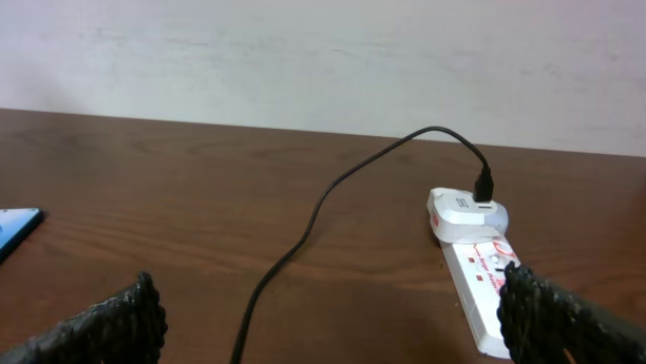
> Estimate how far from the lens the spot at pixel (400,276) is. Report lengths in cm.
32.6
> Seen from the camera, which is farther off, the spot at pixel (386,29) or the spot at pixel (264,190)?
spot at pixel (386,29)
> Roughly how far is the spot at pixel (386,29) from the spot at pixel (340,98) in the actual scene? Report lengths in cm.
13.1
